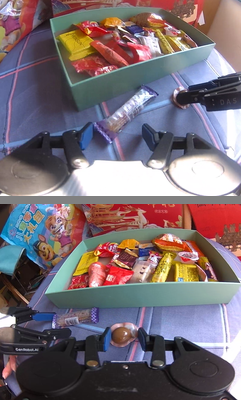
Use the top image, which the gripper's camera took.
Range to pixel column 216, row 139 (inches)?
Approx. 6.8 in
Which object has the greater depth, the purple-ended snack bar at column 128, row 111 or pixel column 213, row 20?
Pixel column 213, row 20
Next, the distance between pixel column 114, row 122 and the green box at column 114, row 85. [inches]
Approx. 1.9 in
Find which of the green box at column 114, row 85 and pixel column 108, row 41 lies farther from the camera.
Pixel column 108, row 41
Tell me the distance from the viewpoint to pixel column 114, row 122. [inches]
Approx. 6.4 in
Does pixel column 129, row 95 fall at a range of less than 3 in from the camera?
Nope
